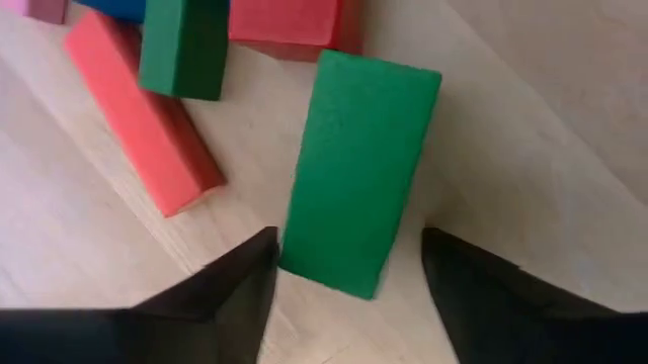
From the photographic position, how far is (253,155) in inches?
4.81

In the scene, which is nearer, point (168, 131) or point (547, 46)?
point (547, 46)

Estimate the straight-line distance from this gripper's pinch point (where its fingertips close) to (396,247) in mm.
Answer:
14

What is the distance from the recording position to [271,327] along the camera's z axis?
13.5 centimetres

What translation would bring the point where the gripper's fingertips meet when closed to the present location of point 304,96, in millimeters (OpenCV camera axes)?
(-18, -49, 3)

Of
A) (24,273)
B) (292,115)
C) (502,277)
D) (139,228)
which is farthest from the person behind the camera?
(24,273)

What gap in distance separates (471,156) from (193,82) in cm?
9.1

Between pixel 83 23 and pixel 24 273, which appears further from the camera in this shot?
pixel 24 273

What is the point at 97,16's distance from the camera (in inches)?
4.48

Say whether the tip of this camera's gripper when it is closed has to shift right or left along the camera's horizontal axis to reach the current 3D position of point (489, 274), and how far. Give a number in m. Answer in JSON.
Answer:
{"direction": "right", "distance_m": 0.027}

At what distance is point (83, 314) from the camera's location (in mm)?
35

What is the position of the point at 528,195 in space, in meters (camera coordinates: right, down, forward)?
(0.060, 0.003, 0.097)

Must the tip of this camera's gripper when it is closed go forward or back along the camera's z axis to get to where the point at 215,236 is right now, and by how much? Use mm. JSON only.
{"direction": "forward", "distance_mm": 25}

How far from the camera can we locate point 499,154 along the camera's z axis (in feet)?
0.318

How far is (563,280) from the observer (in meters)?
0.098

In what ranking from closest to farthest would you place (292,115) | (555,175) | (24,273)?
(555,175) → (292,115) → (24,273)

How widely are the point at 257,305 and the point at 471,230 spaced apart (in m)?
0.069

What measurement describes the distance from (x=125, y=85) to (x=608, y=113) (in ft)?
0.497

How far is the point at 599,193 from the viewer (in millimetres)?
91

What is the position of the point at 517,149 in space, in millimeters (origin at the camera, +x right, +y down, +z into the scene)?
(56, -11, 95)

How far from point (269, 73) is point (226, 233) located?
0.213 feet

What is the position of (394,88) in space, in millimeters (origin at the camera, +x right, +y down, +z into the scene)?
(15, -22, 74)

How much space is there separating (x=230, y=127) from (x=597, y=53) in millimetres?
115

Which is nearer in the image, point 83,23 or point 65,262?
point 83,23

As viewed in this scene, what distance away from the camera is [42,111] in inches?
5.98

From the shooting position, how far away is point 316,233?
3.34 inches

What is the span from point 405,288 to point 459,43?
80mm
